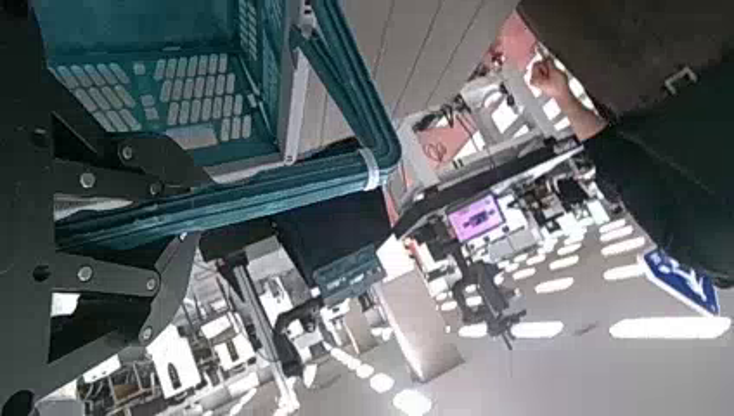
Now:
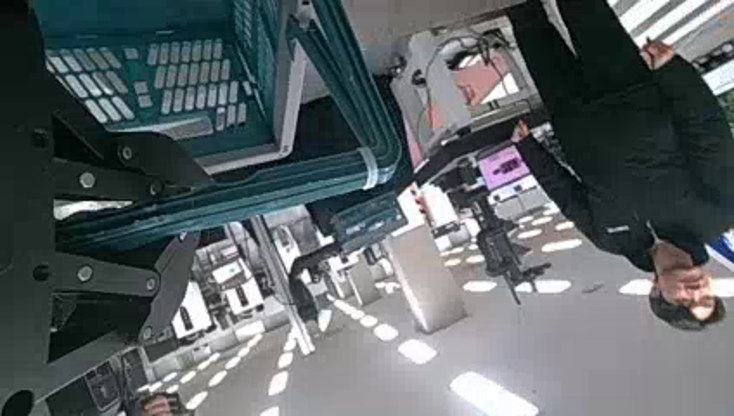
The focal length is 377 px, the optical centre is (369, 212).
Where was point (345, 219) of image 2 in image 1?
[324, 275]
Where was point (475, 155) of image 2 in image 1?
[444, 209]
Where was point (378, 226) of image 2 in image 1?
[358, 279]
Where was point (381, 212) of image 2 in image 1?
[361, 265]
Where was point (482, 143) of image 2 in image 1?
[450, 198]
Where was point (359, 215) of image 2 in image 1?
[338, 270]
